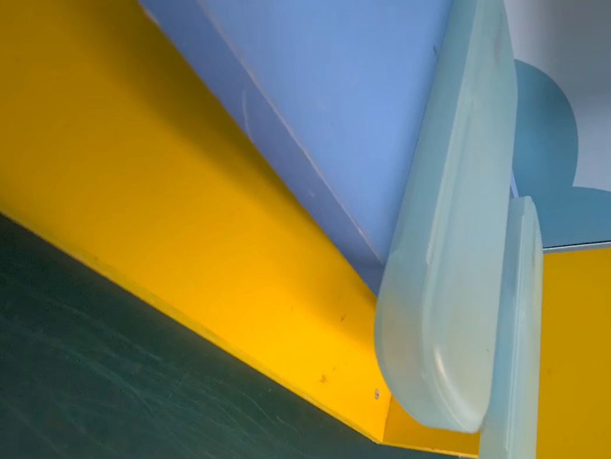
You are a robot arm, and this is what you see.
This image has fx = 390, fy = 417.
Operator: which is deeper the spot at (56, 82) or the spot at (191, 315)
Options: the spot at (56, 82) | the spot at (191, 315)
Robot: the spot at (191, 315)
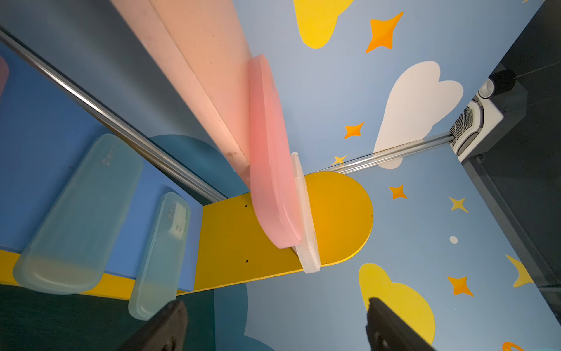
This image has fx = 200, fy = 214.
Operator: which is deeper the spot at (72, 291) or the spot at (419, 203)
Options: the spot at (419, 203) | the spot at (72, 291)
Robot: the spot at (419, 203)
